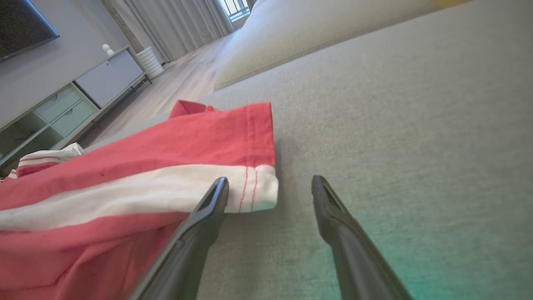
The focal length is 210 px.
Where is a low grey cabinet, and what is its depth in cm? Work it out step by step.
Pixel: (63, 104)
Opposite edges: (52, 94), (79, 135)
Size in pixels = sqrt((79 - 52)^2 + (135 - 94)^2) = 49 px
True size ≈ 38.7 cm
Depth = focal length * true size / size in pixels = 210 * 38.7 / 49 = 165.9 cm
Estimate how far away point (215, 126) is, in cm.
15.1
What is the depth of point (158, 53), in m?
3.441
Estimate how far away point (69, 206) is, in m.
0.120
